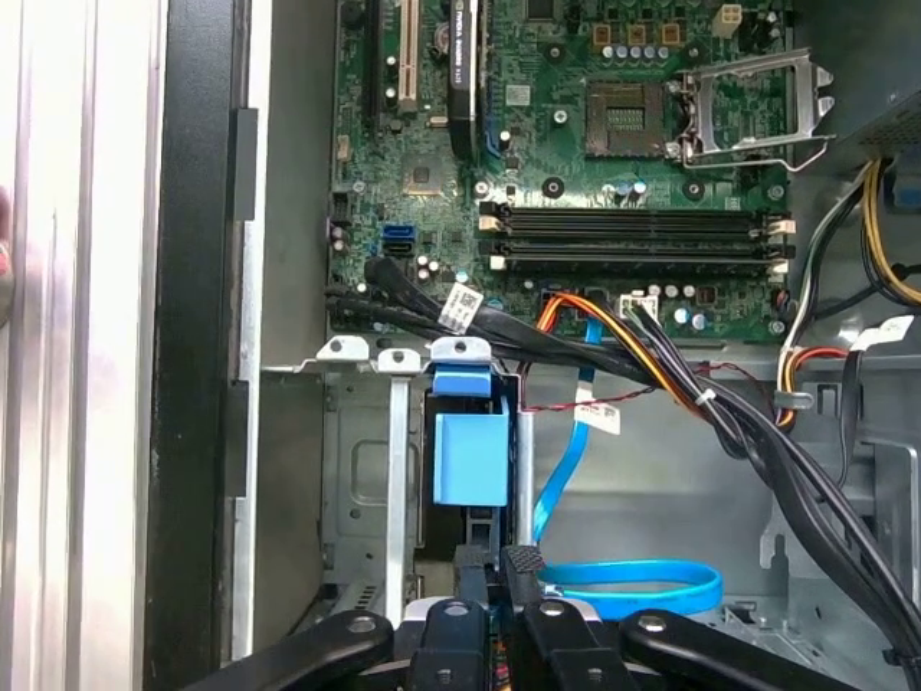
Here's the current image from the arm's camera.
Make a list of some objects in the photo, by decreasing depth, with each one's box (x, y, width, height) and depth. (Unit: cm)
1. green motherboard: [330, 0, 459, 343], 30.8 cm
2. metal CPU socket bracket: [666, 49, 169, 124], 29.9 cm
3. black memory slot: [509, 225, 239, 18], 29.7 cm
4. black memory slot: [496, 242, 280, 20], 29.5 cm
5. black memory slot: [502, 246, 272, 30], 27.7 cm
6. yellow wire: [863, 161, 58, 144], 27.6 cm
7. yellow wire: [538, 294, 161, 122], 25.2 cm
8. black cable bundle: [838, 350, 27, 137], 23.4 cm
9. black cable bundle: [330, 259, 591, 432], 20.2 cm
10. blue plastic latch: [433, 397, 76, 110], 16.3 cm
11. blue plastic latch: [433, 364, 59, 33], 16.0 cm

